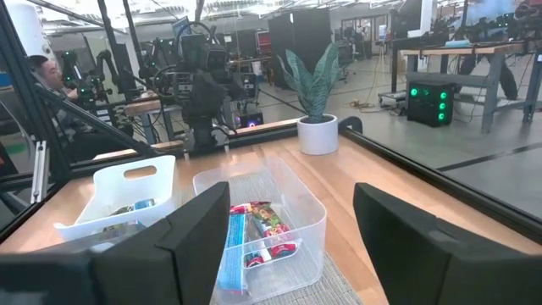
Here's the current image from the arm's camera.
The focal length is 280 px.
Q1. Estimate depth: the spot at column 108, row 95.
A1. 2172 mm

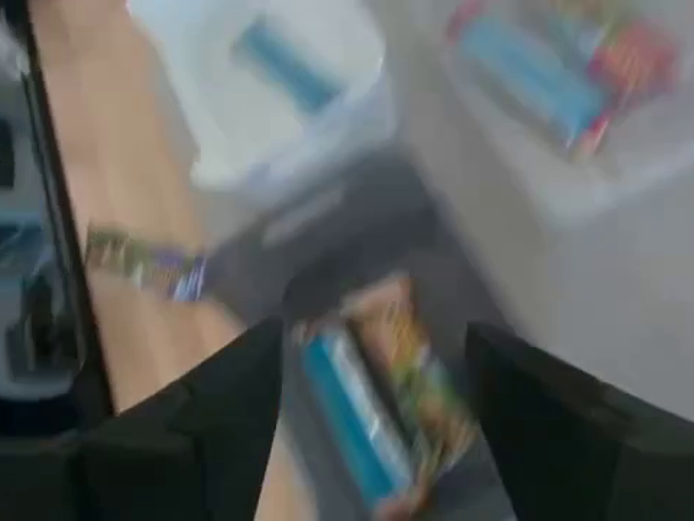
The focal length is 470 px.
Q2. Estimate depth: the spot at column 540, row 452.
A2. 75 mm

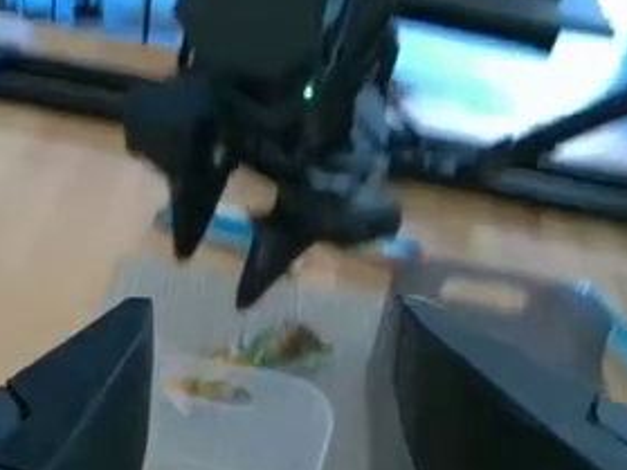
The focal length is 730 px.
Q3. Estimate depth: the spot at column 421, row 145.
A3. 719 mm

